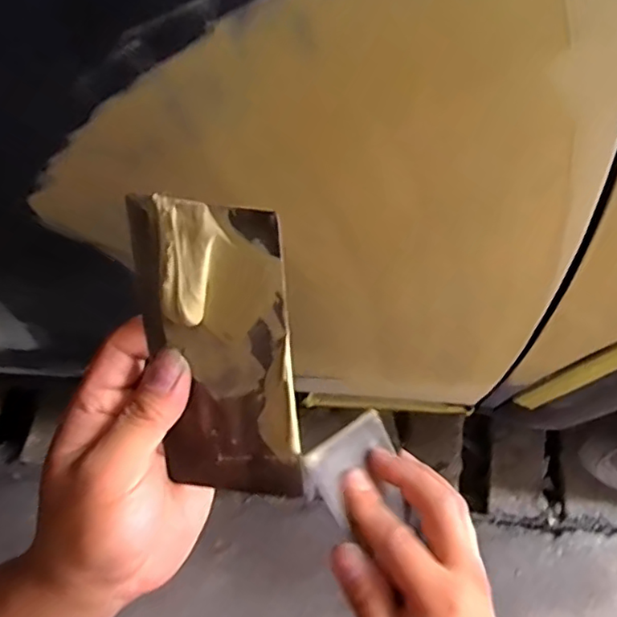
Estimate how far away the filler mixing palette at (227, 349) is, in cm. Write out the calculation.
Endpoints: (201, 202), (229, 490)
Real size ≈ 12.8 cm
Size in pixels = √((229 - 201)² + (490 - 202)²) = 289 px
Focal length ≈ 590 px
Depth = focal length · real size / size in pixels = 590 · 12.8 / 289 = 26.1 cm
